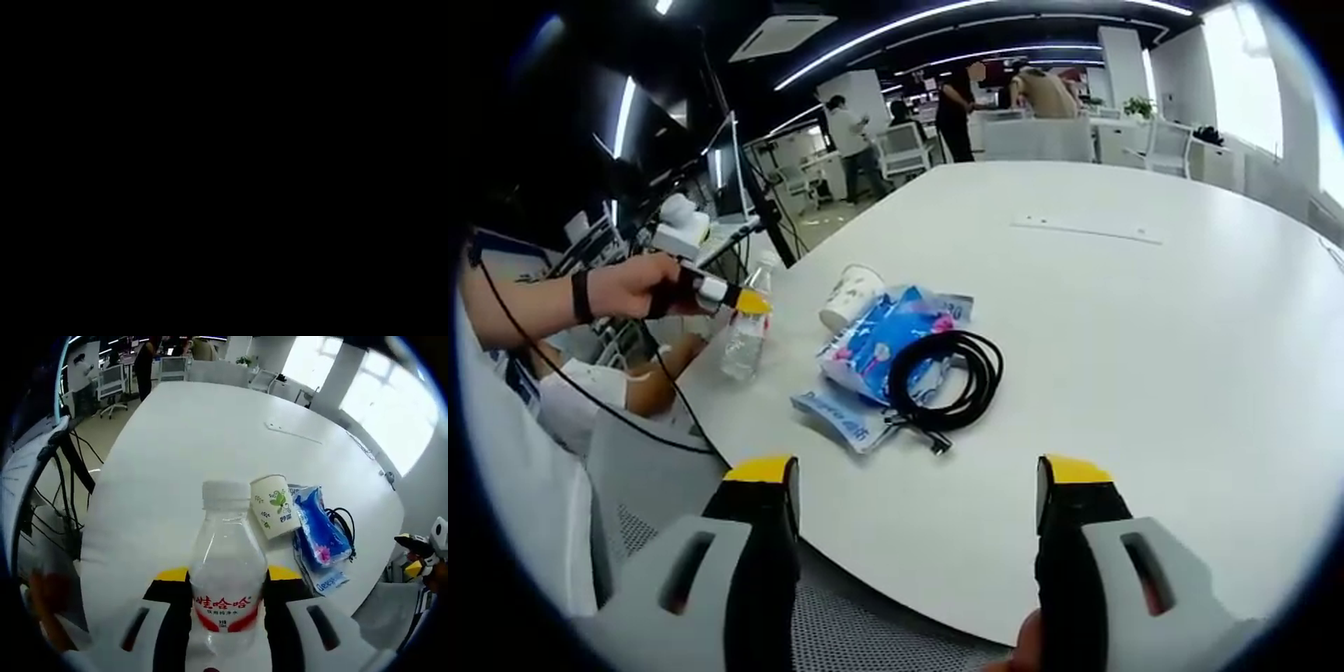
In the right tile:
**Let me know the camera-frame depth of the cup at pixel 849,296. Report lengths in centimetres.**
about 36 cm

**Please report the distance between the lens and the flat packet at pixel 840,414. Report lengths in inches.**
about 11 in

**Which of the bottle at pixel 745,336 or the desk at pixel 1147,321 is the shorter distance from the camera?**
the desk

